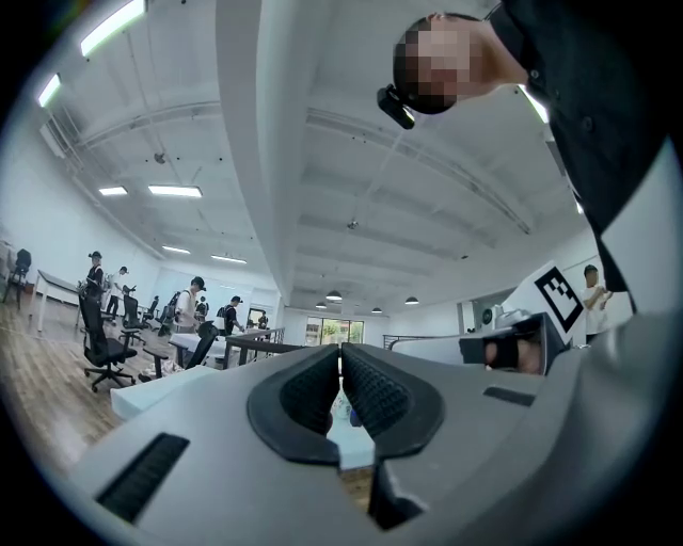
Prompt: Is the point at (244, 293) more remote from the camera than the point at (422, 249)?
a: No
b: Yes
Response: b: Yes

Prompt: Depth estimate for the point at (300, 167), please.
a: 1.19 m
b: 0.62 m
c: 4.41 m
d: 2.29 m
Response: d: 2.29 m

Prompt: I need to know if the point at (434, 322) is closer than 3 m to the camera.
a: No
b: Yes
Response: a: No

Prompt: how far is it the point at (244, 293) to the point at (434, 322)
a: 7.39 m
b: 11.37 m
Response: a: 7.39 m

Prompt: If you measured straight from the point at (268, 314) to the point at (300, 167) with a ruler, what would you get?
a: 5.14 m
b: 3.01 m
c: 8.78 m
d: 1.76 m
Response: a: 5.14 m

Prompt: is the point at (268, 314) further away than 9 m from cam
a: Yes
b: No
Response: b: No

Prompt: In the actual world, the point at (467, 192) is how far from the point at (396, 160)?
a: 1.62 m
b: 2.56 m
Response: a: 1.62 m

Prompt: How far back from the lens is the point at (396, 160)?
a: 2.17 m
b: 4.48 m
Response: a: 2.17 m

